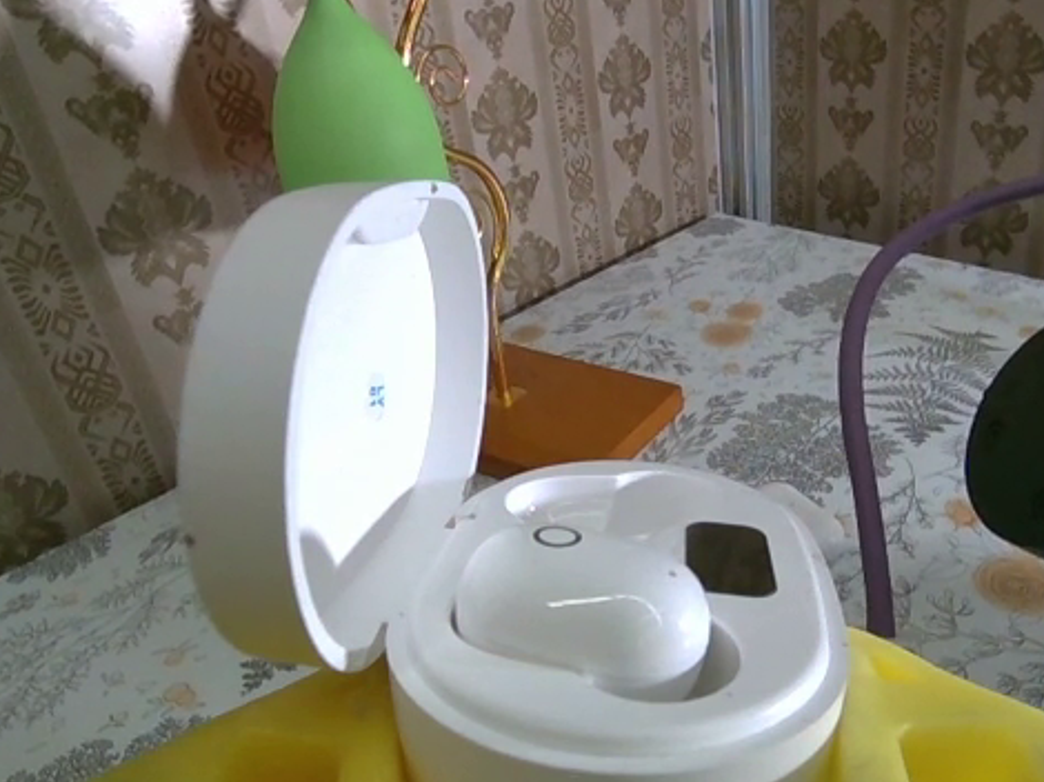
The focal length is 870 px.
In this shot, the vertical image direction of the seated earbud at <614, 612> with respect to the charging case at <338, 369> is down.
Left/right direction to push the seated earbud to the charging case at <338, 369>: left.
